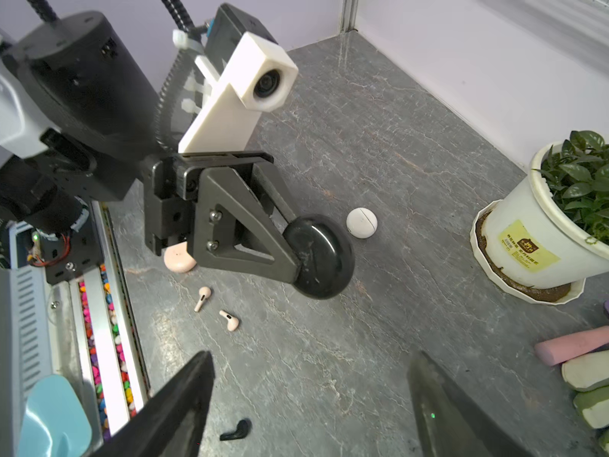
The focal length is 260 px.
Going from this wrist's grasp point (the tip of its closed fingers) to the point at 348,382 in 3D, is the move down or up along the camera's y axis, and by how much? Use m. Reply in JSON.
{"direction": "down", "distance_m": 0.133}

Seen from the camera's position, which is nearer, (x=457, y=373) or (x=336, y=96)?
(x=457, y=373)

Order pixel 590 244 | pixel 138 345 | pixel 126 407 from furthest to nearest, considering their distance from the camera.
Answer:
pixel 138 345 > pixel 126 407 > pixel 590 244

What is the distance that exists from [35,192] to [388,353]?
49.1cm

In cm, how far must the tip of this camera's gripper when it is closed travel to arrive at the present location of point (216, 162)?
12.3

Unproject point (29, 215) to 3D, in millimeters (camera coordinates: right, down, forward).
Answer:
(-360, -16, 339)

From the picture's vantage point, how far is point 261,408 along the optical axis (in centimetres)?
31.5

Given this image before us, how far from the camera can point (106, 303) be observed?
371 millimetres

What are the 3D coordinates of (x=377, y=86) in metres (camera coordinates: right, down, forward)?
(0.177, -0.321, 0.610)

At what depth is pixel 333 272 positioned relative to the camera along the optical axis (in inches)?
5.58

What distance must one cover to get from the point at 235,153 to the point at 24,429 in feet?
1.202

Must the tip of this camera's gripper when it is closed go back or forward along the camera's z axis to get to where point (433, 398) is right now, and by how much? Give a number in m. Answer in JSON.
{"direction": "back", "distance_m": 0.018}

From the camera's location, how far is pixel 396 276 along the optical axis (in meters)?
0.392

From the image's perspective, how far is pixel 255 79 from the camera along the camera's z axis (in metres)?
0.134

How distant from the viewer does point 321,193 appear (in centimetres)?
46.1

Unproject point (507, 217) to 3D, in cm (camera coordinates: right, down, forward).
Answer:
(28.9, -1.5, 36.0)

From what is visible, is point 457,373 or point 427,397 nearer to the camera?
point 427,397

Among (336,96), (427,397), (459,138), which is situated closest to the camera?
(427,397)

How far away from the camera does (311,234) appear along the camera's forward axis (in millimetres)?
144

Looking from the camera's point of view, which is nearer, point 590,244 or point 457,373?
point 590,244

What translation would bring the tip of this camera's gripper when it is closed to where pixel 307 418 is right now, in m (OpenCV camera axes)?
(0.002, 0.163, 0.215)

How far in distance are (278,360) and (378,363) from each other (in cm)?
13.1

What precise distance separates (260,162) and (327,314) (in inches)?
9.77

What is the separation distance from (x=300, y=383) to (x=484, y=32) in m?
0.665

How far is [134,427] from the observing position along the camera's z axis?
6.3cm

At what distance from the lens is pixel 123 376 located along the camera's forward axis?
0.329m
